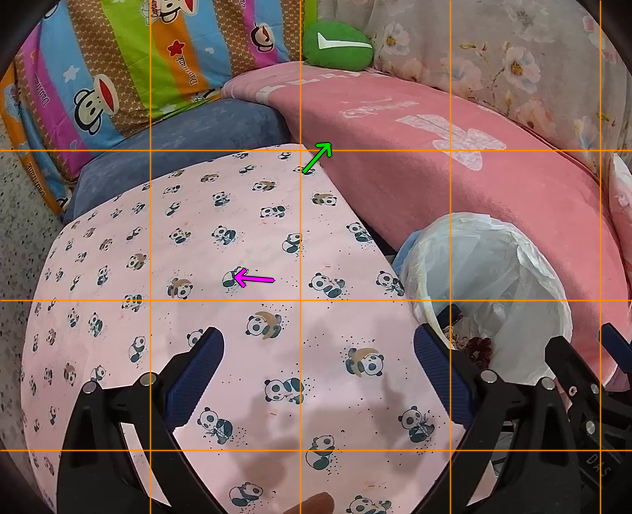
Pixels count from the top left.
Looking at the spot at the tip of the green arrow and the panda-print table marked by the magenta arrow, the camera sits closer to the panda-print table marked by the magenta arrow.
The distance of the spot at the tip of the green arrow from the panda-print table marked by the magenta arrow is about 43.0 cm.
